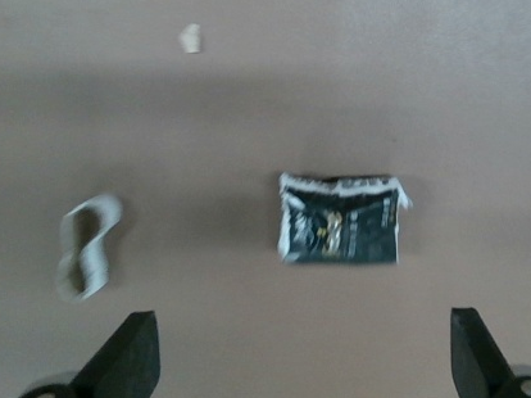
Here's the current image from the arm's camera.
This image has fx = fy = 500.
Q: Left of the end effector or right of it, where's the small pale scrap near column 190, row 36?
A: left
Q: Ignoring left-right and up-down, how far ahead of the fingers along the gripper's axis is the small pale scrap near column 190, row 36, in cm?
A: 16.3 cm
